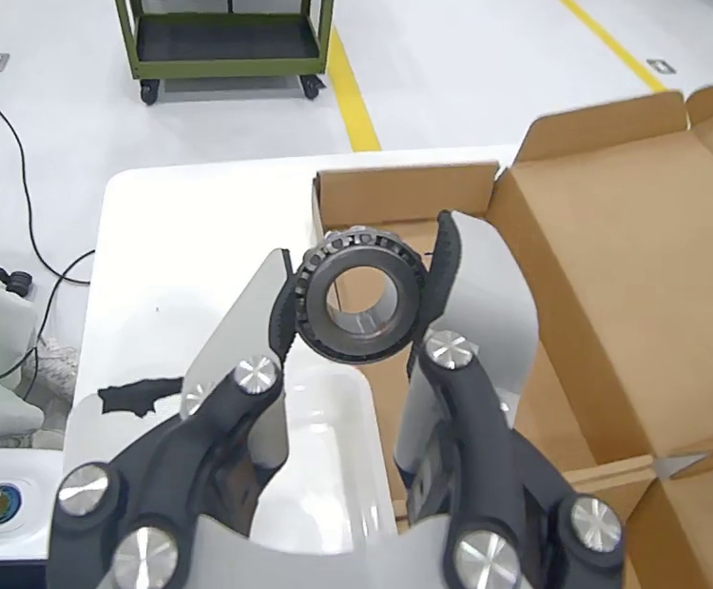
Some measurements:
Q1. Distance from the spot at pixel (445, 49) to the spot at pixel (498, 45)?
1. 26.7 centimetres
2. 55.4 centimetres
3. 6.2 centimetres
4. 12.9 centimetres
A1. 1. 26.7 centimetres

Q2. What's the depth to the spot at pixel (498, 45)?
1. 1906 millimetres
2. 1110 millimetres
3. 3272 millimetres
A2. 1. 1906 millimetres

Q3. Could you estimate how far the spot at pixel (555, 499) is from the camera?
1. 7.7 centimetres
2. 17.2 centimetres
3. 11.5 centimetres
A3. 1. 7.7 centimetres

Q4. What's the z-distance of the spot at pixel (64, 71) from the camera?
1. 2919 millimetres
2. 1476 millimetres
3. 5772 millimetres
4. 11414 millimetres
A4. 2. 1476 millimetres

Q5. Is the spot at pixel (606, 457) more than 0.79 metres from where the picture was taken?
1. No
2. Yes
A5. 1. No

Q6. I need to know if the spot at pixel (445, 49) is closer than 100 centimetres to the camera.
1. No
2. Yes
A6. 1. No

